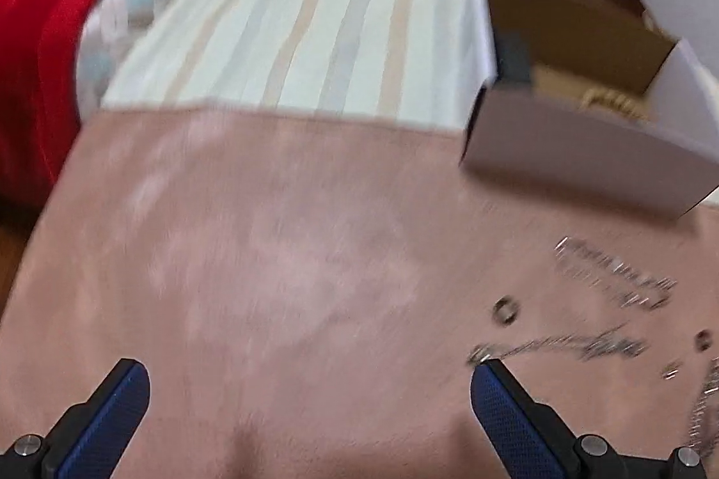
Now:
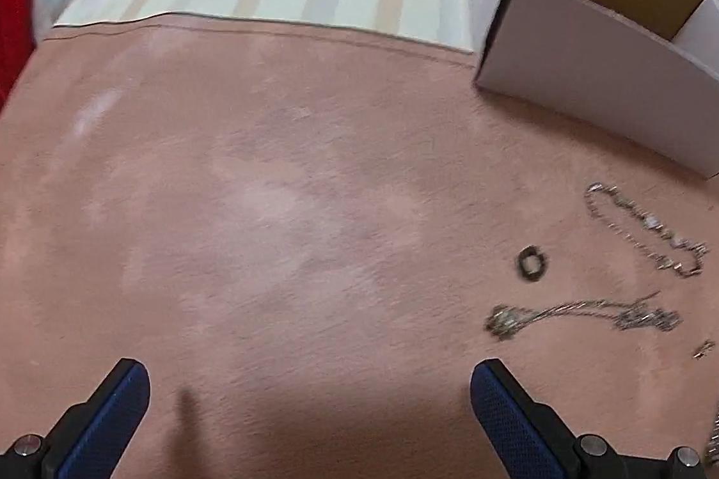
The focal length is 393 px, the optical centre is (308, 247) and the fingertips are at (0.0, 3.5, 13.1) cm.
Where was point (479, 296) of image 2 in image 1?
[463, 338]
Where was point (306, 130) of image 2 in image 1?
[325, 208]
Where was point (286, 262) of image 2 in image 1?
[313, 318]
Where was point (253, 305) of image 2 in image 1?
[288, 354]
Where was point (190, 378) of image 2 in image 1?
[239, 414]
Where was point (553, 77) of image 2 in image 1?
[524, 155]
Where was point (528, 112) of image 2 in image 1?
[505, 183]
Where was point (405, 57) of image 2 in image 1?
[404, 142]
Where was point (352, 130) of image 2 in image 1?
[363, 208]
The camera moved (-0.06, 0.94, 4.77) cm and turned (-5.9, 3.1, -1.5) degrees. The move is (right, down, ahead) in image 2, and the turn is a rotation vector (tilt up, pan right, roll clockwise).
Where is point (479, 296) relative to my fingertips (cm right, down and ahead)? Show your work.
Match in image 1: (463, 338)
Lens distortion: small
With the camera's turn undone = (463, 338) rotated by (5.9, -3.1, 1.5) degrees = (435, 298)
Shift in x = 435 − 479 = -44 px
Pixels from centre = 435 − 308 = 127 px
Depth = (focal length × move right − pixels from centre × move ahead) ÷ shift = (393 × (-0.06) − 127 × 4.77) ÷ (-44) = (-23.58 − 605.79) ÷ (-44) = -629.37 ÷ (-44) = 14.3 cm
Right of the camera ≈ 6.7 cm
Down from the camera ≈ 1.9 cm
From the fingertips = (right, down, depth) − fingertips = (6.7, 1.9, 14.3) − (0.0, 3.5, 13.1) = (6.7, -1.6, 1.2) cm
Is that point where the fingertips would close? no
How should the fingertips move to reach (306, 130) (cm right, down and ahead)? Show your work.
Match in image 1: (325, 208)
Lens distortion: too large to triangulate
Estimated depth ≈ 16.7 cm
Right of the camera = (x − centre x) × depth ÷ focal length = (306 − 308) × 16.7 ÷ 393 = -0.1 cm
Down from the camera = (y − centre y) × depth ÷ focal length = (130 − 247) × 16.7 ÷ 393 = -5.0 cm
From the fingertips = (right, down, depth) − fingertips = (-0.1, -5.0, 16.7) − (0.0, 3.5, 13.1) = (-0.1, -8.5, 3.6) cm
Is that point where the fingertips would close? no
